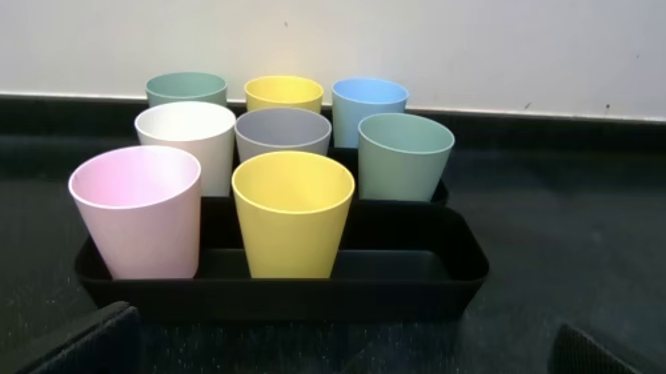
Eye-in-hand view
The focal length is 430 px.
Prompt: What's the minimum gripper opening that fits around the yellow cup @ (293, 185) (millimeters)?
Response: Around 62 millimeters across.

